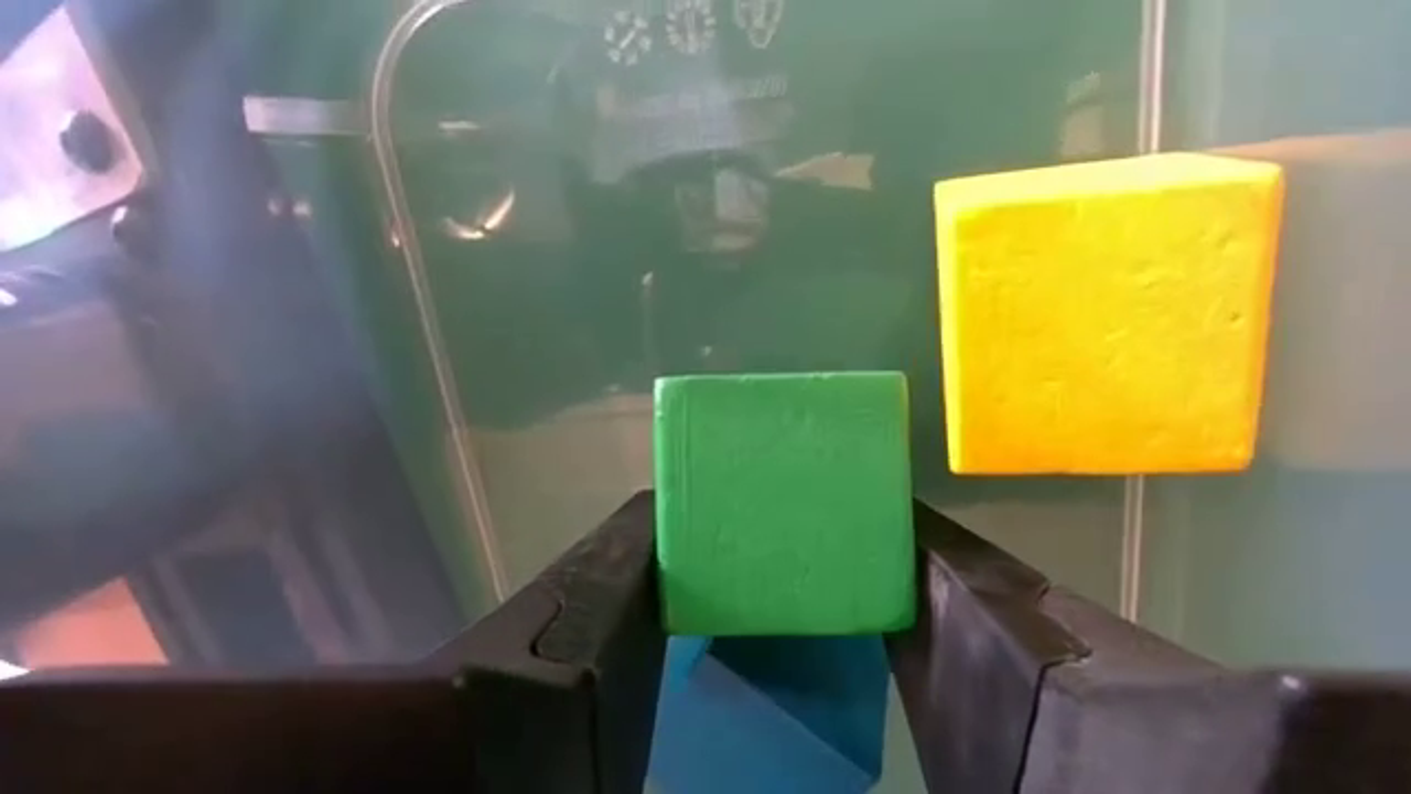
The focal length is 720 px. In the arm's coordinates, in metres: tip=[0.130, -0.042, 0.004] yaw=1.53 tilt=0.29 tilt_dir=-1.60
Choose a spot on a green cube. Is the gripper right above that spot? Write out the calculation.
Green cube: at (781, 530)
Going straight down, the gripper lands at: (776, 528)
Offset right in the picture ≈ 0.004 m
Offset up in the picture ≈ 0.014 m
Picture right, in the arm's axes = (cos(yaw), sin(yaw)) = (cos(1.53), sin(1.53)) = (0.041, 0.999)
Picture up, in the arm's axes = (-sin(yaw), cos(yaw)) = (-0.999, 0.041)
Move = offset right × picture right + offset up × picture up = 0.004 × (0.041, 0.999) + 0.014 × (-0.999, 0.041) = (-0.014, 0.005) m
Target = tip + move = (0.130, -0.042) + (-0.014, 0.005) = (0.116, -0.037) m
Distance to move = √((-0.014)² + 0.005²) = 0.015 m
Lined up (within 0.02 m)? 0.015 < 0.02, so yes
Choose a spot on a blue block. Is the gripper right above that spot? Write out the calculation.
Blue block: at (761, 717)
Going straight down, the gripper lands at: (776, 528)
Offset right in the picture ≈ 0.004 m
Offset up in the picture ≈ -0.013 m
Picture right, in the arm's axes = (cos(yaw), sin(yaw)) = (cos(1.53), sin(1.53)) = (0.041, 0.999)
Picture up, in the arm's axes = (-sin(yaw), cos(yaw)) = (-0.999, 0.041)
Move = offset right × picture right + offset up × picture up = 0.004 × (0.041, 0.999) + (-0.013) × (-0.999, 0.041) = (0.013, 0.003) m
Target = tip + move = (0.130, -0.042) + (0.013, 0.003) = (0.143, -0.039) m
Distance to move = √(0.013² + 0.003²) = 0.013 m
Lined up (within 0.02 m)? 0.013 < 0.02, so yes
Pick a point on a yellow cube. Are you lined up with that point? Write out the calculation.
Yellow cube: at (1103, 309)
Going straight down, the gripper lands at: (776, 528)
Offset right in the picture ≈ 0.036 m
Offset up in the picture ≈ 0.039 m
Picture right, in the arm's axes = (cos(yaw), sin(yaw)) = (cos(1.53), sin(1.53)) = (0.041, 0.999)
Picture up, in the arm's axes = (-sin(yaw), cos(yaw)) = (-0.999, 0.041)
Move = offset right × picture right + offset up × picture up = 0.036 × (0.041, 0.999) + 0.039 × (-0.999, 0.041) = (-0.037, 0.038) m
Target = tip + move = (0.130, -0.042) + (-0.037, 0.038) = (0.093, -0.004) m
Distance to move = √((-0.037)² + 0.038²) = 0.053 m
Lined up (within 0.02 m)? 0.053 ≥ 0.02, so no
